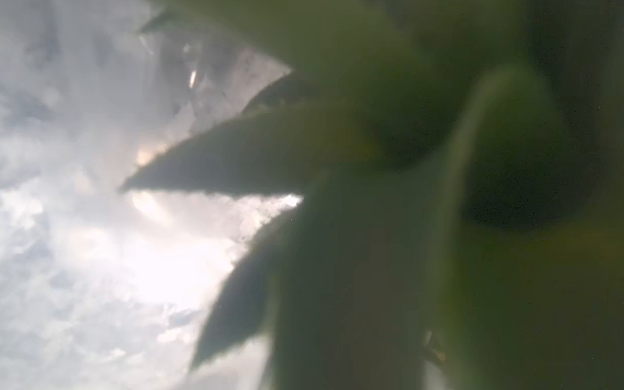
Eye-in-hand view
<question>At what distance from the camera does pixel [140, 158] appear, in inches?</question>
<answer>Approximately 3.5 in.</answer>
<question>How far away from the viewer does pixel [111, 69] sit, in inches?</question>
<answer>Approximately 2.9 in.</answer>
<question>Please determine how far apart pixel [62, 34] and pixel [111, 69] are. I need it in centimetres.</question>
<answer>Approximately 1.1 cm.</answer>
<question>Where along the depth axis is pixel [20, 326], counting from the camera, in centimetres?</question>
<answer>Approximately 11.5 cm.</answer>
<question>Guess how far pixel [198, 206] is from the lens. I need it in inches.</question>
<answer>Approximately 4.1 in.</answer>
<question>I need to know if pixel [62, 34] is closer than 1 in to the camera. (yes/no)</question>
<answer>No.</answer>
